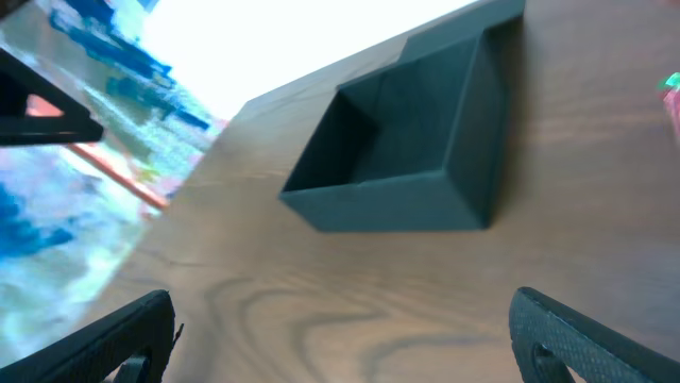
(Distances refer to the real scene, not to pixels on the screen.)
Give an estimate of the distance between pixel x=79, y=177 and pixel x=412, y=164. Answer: approx. 98.9 centimeters
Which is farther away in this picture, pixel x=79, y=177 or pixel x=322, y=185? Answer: pixel x=79, y=177
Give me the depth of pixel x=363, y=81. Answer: approx. 43.9 centimeters
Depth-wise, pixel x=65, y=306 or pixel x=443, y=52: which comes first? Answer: pixel x=443, y=52
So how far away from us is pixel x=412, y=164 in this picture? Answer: approx. 39.6 centimeters
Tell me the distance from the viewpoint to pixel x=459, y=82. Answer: approx. 38.5 centimeters
